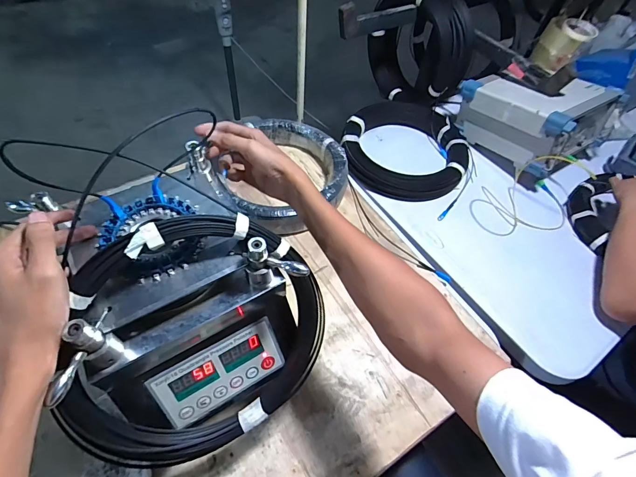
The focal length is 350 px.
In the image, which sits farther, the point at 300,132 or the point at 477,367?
the point at 300,132

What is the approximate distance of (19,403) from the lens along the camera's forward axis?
10.17 inches

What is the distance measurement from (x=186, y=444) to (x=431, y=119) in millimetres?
930

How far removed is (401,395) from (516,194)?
60.2 cm

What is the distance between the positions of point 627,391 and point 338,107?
5.825ft

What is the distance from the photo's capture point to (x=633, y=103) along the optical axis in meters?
1.145

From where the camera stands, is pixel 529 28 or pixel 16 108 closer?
pixel 529 28

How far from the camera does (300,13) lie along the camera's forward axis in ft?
2.494

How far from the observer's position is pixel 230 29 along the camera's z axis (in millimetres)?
1522

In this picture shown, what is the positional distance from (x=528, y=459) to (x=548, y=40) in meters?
1.155

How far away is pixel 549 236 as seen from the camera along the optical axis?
2.693ft

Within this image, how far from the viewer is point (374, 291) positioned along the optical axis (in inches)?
14.90

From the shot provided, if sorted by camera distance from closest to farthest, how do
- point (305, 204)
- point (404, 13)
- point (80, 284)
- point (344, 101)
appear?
point (80, 284) < point (305, 204) < point (404, 13) < point (344, 101)

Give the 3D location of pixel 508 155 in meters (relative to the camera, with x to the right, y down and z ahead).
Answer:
(0.496, -0.217, 0.899)

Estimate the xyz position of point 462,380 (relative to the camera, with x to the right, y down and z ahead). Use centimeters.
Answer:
(12.1, 11.9, 28.9)

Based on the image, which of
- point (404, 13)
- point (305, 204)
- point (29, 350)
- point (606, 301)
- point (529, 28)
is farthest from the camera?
point (529, 28)

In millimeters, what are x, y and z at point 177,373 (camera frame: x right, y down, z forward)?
(-163, 157, 400)

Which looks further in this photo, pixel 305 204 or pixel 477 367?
pixel 305 204

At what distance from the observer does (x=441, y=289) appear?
690mm

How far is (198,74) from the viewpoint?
92.57 inches

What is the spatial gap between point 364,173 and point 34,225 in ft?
2.232

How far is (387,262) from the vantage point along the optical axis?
38.4 cm

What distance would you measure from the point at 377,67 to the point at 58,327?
1.124m
